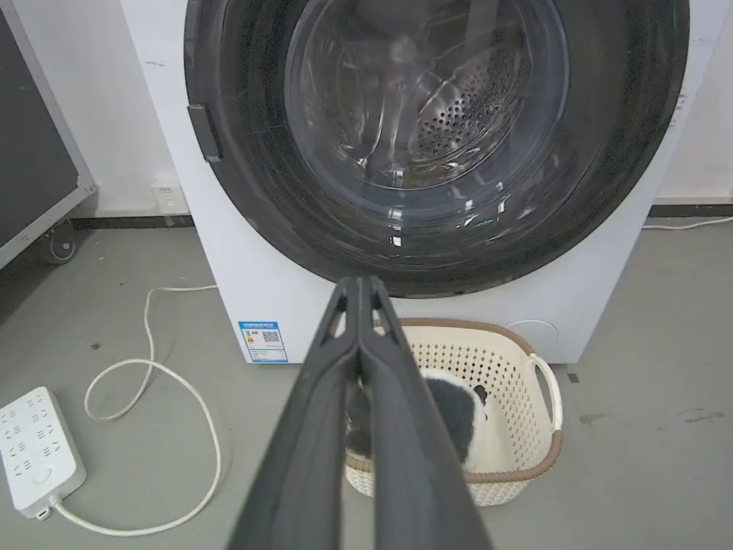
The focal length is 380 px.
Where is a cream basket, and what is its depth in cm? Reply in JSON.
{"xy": [476, 350], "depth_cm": 59.5}
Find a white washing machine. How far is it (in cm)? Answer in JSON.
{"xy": [421, 142], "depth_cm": 46.5}
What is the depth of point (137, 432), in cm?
62.5
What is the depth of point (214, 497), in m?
0.534
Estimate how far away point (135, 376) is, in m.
0.720
